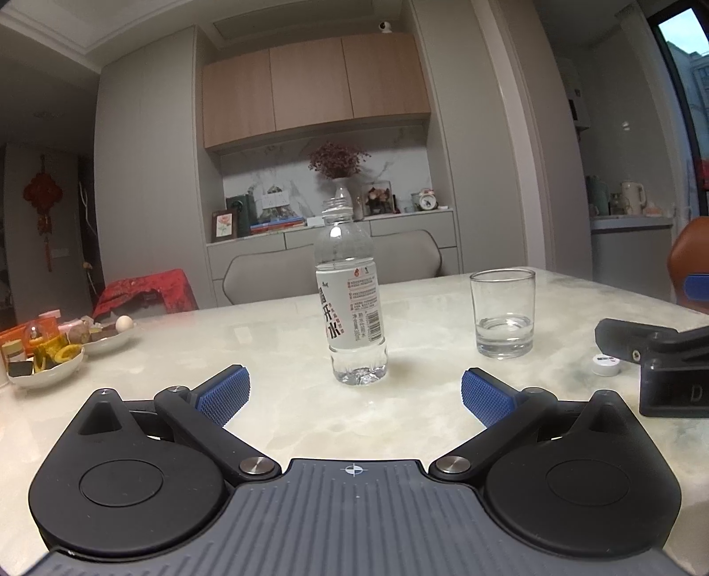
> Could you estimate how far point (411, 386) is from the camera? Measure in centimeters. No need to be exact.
30 cm
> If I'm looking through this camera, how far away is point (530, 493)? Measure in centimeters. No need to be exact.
5 cm
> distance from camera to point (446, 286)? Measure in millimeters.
745 mm
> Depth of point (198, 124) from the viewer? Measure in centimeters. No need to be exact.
149 cm
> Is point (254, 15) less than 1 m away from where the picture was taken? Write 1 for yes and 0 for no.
0
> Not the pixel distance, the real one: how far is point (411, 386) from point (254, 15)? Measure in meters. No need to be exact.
2.18 m
